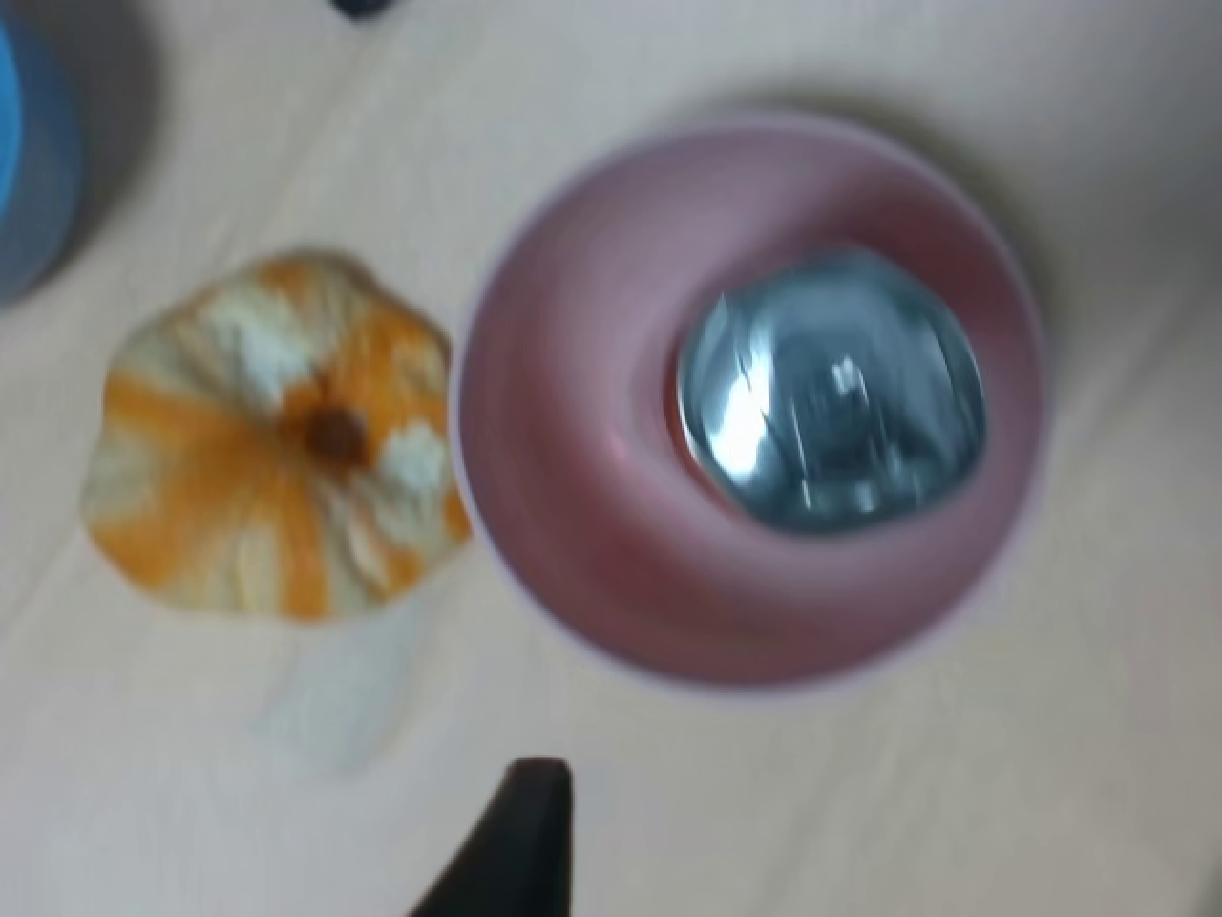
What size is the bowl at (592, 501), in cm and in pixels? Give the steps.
Real size ≈ 14.5 cm
Opposite edges: (453, 399), (1043, 399)
Size in the image = 1043 − 453 = 590 px
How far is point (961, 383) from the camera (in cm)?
20.0
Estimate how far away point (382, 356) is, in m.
0.339
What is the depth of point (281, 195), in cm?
35.2
